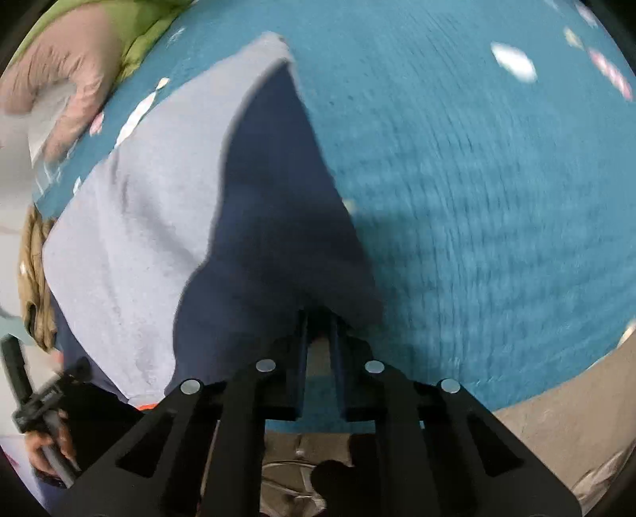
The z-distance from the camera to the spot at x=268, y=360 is 3 in.
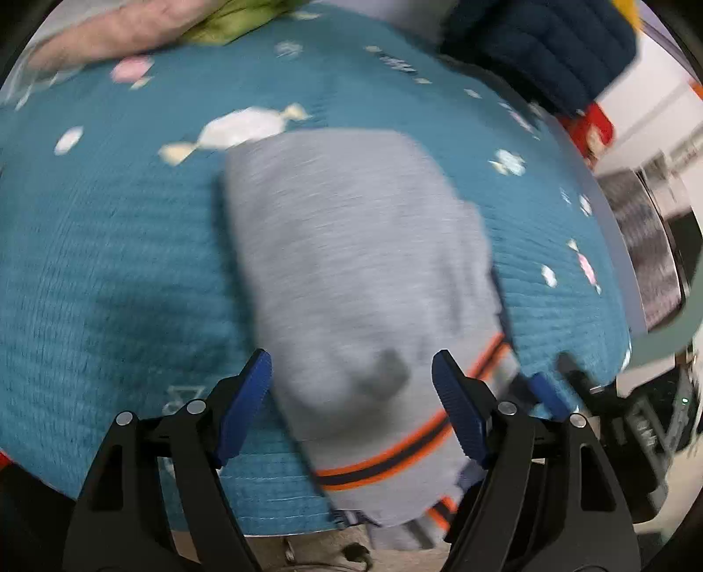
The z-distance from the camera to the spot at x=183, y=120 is 8 in.
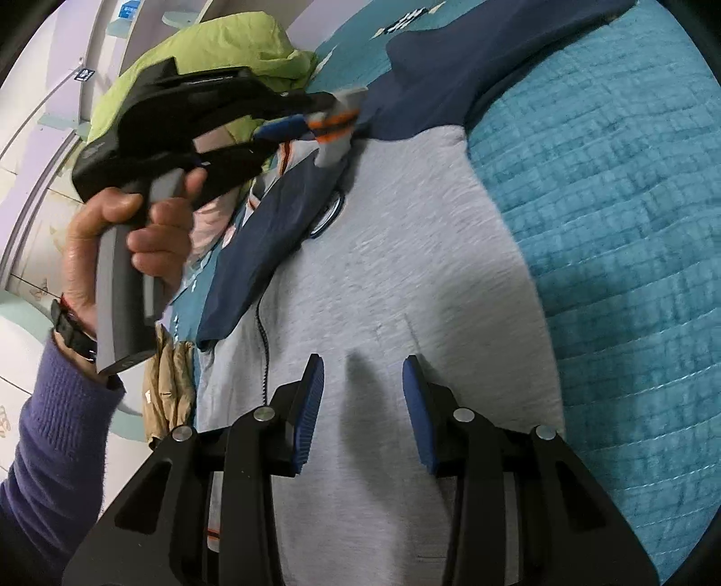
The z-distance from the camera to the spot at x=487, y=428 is 3 in.
